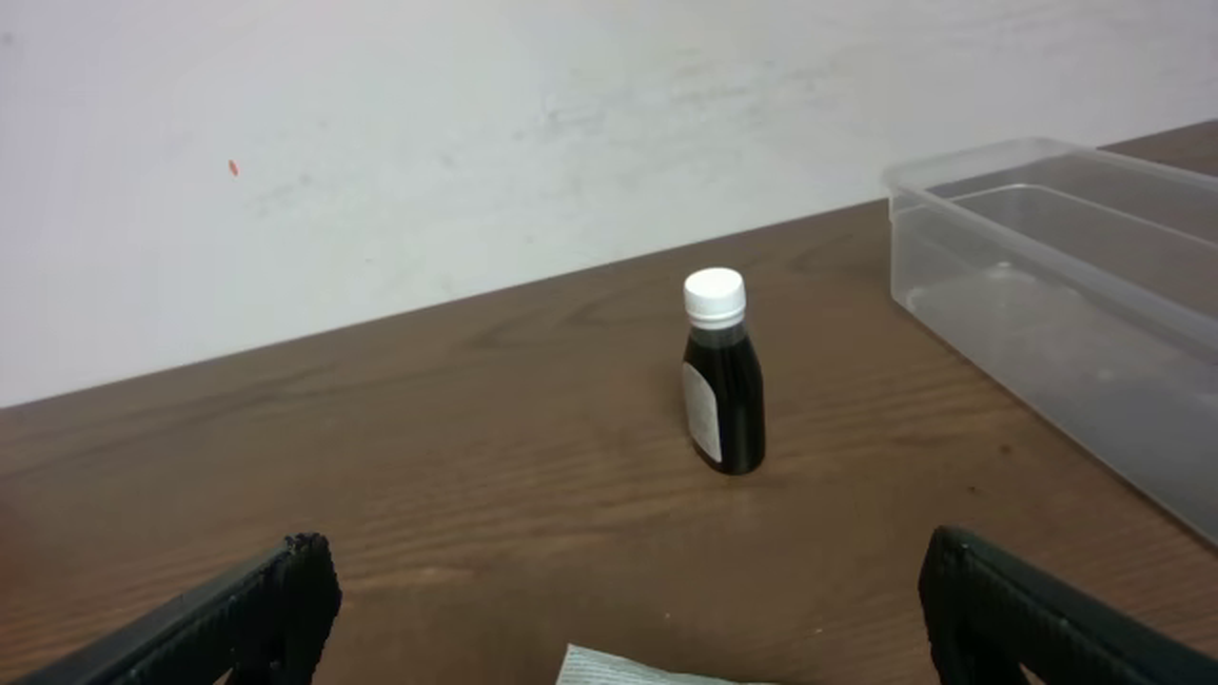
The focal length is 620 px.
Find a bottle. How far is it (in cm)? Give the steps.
Position in the image: (720, 370)
Edges: (683, 373), (759, 370)
Apparent size = √((759 - 683)² + (373 - 370)²) = 76 px
True size ≈ 3.9 cm
Distance from the camera = focal length × true size / apparent size = 620 × 3.9 / 76 = 31.8 cm
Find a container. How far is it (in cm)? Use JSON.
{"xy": [1085, 303], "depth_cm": 28.8}
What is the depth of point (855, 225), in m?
0.61
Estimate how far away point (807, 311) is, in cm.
48.5
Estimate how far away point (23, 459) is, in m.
0.49
